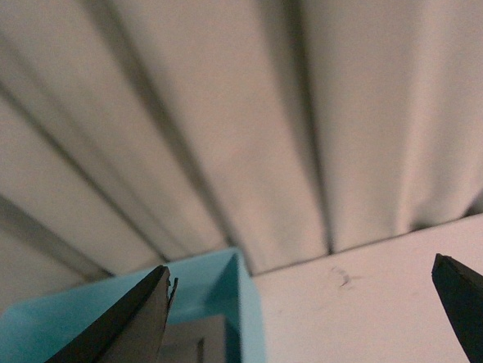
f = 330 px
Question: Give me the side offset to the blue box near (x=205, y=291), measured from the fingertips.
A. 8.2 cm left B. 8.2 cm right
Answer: A.

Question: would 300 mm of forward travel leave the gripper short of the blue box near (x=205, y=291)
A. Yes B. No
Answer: B.

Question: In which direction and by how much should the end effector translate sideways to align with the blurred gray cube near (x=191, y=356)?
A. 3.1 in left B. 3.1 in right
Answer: A.

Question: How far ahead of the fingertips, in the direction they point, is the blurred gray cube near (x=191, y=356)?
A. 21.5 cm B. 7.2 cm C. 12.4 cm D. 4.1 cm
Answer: C.

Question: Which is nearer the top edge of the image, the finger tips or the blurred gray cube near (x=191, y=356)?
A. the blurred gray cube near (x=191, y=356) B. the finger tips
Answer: B.

